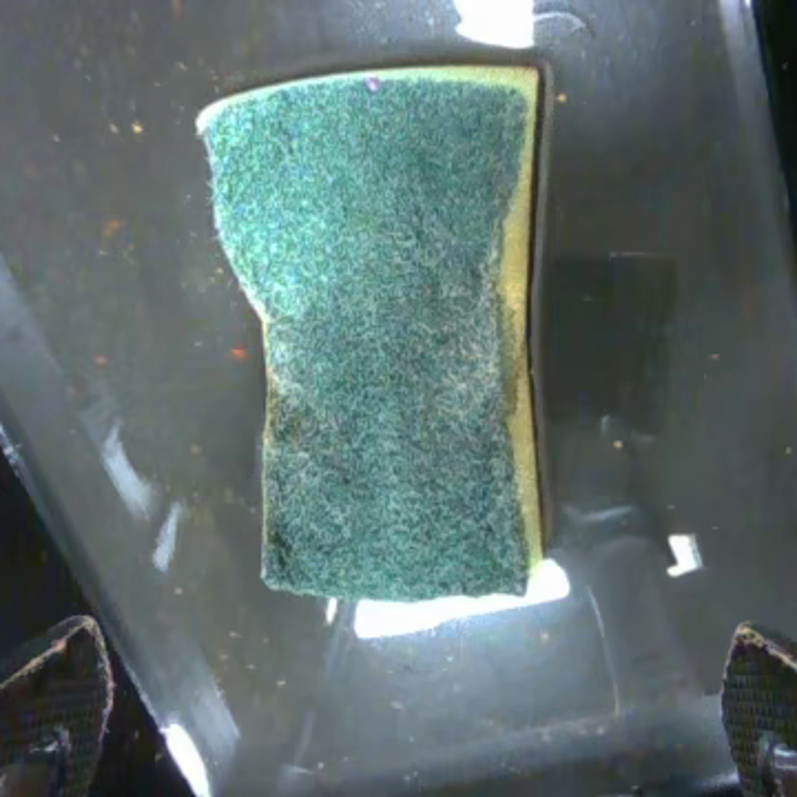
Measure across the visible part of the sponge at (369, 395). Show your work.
Actual size: about 9.3 cm
Endpoints: (368, 72), (371, 599)
Apparent size = sqrt((371 - 368)^2 + (599 - 72)^2) = 527 px
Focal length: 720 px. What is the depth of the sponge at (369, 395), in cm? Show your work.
Distance from the camera = focal length * actual size / apparent size = 720 * 9.3 / 527 = 12.7 cm
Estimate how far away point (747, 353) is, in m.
0.14
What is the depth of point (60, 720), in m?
0.08
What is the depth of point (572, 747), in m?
0.18
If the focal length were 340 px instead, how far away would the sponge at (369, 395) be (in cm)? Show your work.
Distance from the camera = focal length * actual size / apparent size = 340 * 9.3 / 527 = 6.0 cm
